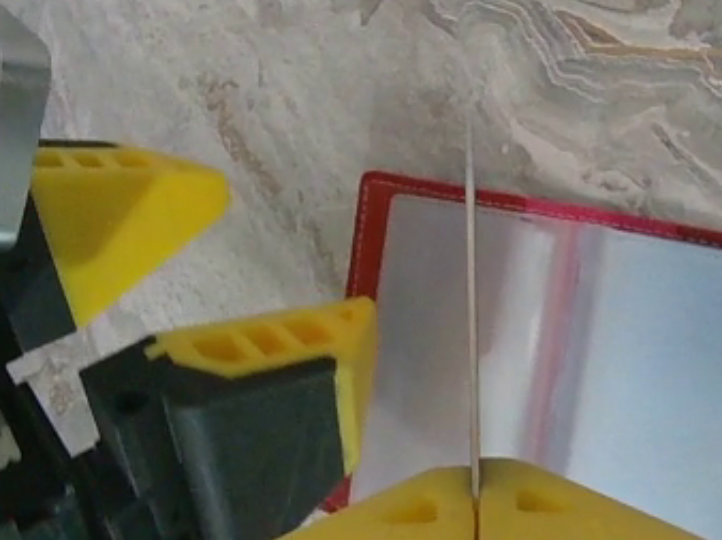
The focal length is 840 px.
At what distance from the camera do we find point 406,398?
10.01 inches

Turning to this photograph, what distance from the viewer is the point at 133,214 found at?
0.262 metres

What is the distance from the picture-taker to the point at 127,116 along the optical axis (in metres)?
0.379

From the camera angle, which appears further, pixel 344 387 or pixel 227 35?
pixel 227 35

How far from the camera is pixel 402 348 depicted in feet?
0.835

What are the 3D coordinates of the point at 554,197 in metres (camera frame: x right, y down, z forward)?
(0.050, -0.019, 0.213)

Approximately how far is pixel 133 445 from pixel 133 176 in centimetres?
11.0

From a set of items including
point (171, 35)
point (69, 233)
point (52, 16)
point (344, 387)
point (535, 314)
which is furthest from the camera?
point (52, 16)

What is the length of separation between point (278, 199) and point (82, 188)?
71 mm

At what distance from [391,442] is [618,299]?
91 millimetres

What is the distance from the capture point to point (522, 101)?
220mm

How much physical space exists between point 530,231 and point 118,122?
0.764ft

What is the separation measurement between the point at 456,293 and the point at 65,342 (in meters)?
0.249

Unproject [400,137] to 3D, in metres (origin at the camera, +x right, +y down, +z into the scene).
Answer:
(0.012, -0.041, 0.255)

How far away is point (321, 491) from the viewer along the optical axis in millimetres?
203

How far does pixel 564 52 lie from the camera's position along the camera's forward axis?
0.210 metres

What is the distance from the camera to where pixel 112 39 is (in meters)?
0.389

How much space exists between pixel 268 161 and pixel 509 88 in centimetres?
11.0

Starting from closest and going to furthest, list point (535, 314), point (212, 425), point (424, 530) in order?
point (424, 530) < point (212, 425) < point (535, 314)

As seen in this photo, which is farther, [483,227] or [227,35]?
[227,35]

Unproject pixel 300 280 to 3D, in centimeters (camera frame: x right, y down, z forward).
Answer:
(-2.0, 0.3, 29.1)

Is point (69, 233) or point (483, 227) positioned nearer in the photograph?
point (483, 227)

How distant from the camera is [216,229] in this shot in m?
0.327
